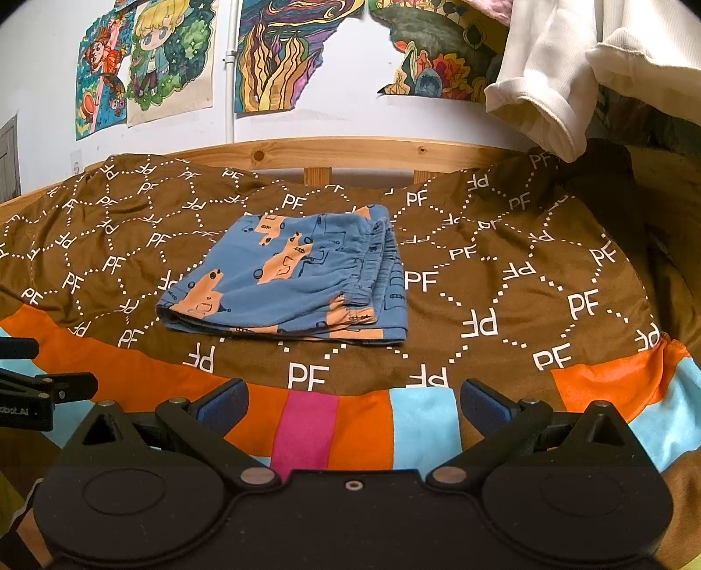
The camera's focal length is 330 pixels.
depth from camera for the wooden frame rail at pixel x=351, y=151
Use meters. Approximately 0.513 m.
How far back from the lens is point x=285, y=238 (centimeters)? That's 35.3 cm.
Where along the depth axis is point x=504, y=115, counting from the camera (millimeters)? Approximately 355 mm.
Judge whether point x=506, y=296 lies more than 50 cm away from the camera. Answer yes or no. no
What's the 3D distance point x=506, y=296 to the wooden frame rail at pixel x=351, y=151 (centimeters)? I'd say 37.7 cm.
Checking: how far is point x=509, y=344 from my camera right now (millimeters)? It's roughly 248 mm from the lens.
